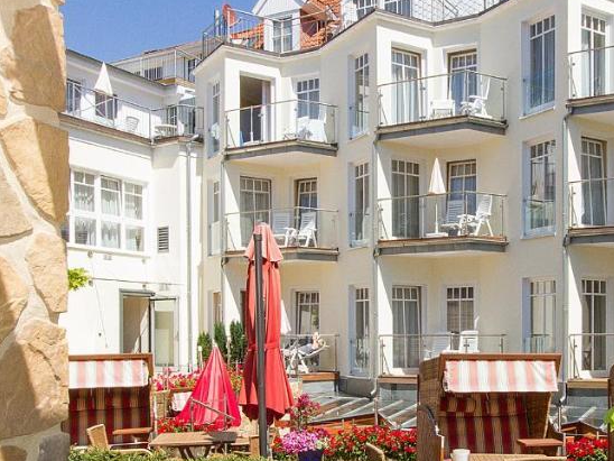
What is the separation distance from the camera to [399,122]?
2022 cm

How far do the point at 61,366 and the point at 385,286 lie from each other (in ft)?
57.9

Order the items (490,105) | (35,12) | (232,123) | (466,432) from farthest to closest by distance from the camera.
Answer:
(232,123) → (490,105) → (466,432) → (35,12)

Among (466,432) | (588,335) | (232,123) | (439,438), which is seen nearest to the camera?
(439,438)

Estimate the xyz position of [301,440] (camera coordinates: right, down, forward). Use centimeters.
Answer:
(-5, 244, 908)

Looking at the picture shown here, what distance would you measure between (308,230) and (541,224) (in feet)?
21.8

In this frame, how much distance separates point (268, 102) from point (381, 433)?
1634cm

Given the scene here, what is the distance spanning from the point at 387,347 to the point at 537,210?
493 centimetres

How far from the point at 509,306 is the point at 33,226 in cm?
1699

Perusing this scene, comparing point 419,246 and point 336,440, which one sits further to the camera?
point 419,246

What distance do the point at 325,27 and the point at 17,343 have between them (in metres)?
24.3

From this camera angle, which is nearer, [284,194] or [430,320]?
[430,320]

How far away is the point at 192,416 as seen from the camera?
10.7 metres

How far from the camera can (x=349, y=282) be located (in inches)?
820

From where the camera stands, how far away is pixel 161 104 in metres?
30.7

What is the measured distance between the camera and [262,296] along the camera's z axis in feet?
29.5

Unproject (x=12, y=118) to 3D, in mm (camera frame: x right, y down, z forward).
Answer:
(-769, -287, 2279)

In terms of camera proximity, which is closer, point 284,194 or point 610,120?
point 610,120

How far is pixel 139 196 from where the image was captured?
81.5 feet

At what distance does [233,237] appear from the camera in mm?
22867

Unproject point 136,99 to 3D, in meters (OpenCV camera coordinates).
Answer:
(-5.83, -4.48, 29.50)

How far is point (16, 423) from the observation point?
2.13 metres

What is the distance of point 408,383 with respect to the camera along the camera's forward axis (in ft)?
57.2
